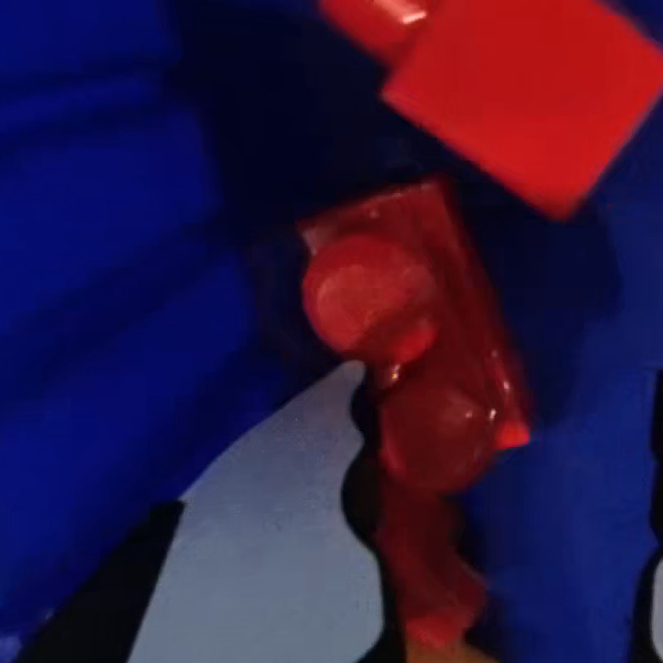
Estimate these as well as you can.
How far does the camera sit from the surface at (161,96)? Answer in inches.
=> It's roughly 6.3 inches from the lens.
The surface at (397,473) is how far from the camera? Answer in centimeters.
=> The surface at (397,473) sits about 14.1 centimeters away.
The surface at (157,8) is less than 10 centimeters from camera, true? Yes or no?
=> no
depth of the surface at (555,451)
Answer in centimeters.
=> Around 17.5 centimeters.
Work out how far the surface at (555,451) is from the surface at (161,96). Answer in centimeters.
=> ~12.2 centimeters
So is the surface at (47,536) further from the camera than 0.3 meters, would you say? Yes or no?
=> no
